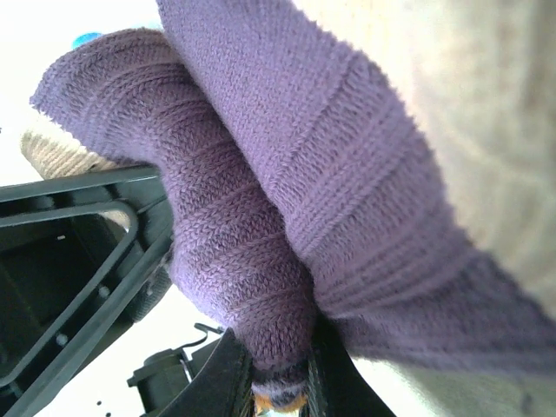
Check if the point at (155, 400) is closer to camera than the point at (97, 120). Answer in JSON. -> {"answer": false}
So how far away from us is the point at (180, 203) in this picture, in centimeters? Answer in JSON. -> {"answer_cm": 7.9}
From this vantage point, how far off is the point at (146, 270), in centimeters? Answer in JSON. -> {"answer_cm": 9.4}
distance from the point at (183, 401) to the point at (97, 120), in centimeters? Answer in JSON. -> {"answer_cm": 7.0}
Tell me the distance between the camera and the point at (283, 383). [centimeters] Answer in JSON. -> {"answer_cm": 7.2}
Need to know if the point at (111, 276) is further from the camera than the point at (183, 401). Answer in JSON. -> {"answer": true}
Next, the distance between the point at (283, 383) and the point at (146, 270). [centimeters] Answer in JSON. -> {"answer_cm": 4.8}
